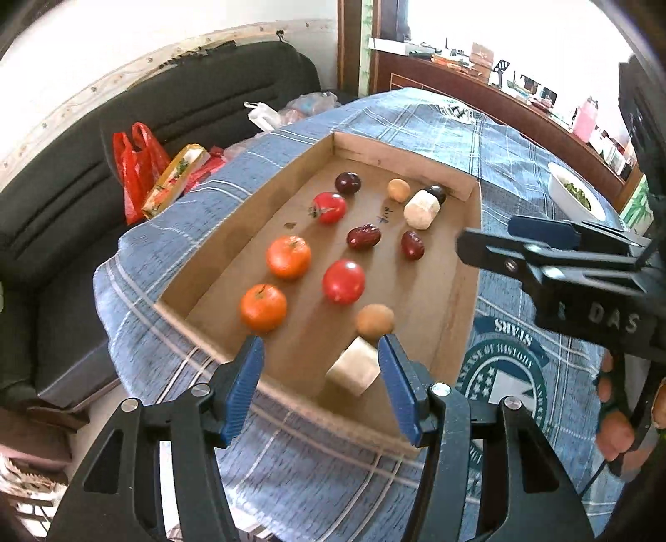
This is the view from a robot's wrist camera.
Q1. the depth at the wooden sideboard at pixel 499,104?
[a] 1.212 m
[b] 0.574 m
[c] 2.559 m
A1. [b]

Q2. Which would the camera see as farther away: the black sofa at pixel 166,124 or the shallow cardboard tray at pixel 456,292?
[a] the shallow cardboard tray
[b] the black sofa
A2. [b]

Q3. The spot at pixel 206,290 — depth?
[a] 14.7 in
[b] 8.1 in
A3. [b]

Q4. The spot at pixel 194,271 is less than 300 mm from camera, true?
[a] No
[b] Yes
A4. [b]

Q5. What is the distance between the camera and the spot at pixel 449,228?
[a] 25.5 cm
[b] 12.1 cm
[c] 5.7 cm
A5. [a]

